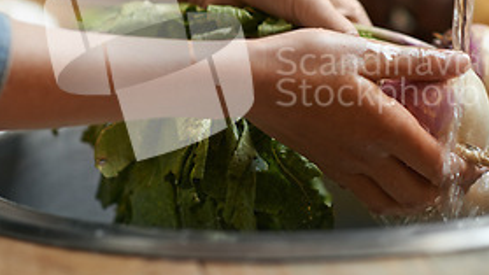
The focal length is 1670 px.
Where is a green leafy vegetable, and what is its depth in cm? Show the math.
Pixel: (211, 162)
Edges: (118, 7), (256, 228)
Size in pixels = √((256 - 118)² + (228 - 7)²) = 261 px
Real size ≈ 15.1 cm
Depth = focal length · real size / size in pixels = 1670 · 15.1 / 261 = 96.6 cm
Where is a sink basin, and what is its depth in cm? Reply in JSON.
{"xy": [74, 218], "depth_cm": 85.7}
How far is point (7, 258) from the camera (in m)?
0.822
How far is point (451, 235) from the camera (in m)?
0.827
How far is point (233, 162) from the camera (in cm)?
95.3
